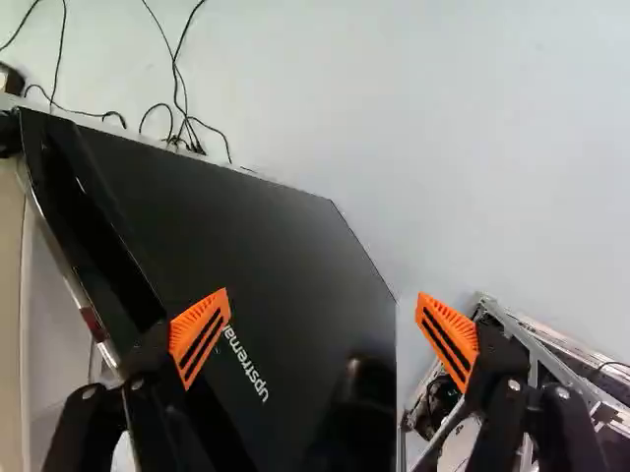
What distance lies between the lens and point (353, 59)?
82.1 centimetres

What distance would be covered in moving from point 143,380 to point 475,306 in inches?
35.66

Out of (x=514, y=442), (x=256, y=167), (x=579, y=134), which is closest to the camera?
(x=514, y=442)

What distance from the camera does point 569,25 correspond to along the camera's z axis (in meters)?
0.633

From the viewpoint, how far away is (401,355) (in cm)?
87.8

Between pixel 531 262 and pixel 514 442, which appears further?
pixel 531 262

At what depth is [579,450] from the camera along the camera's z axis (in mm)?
77

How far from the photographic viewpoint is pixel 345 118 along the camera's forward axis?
0.851 meters

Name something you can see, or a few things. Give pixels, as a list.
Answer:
- dark door (284, 236)

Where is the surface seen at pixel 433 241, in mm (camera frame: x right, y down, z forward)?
(372, -17, 804)

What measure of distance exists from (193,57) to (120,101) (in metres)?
0.502

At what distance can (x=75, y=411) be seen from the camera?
0.294 feet

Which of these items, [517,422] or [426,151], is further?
[426,151]

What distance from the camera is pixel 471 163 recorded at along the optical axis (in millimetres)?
748

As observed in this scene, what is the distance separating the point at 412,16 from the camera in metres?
0.753

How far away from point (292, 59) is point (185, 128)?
1.881 ft

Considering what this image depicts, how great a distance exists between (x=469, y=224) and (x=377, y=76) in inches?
23.32

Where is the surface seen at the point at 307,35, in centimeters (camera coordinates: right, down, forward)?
(-6.3, -78.0, 86.0)
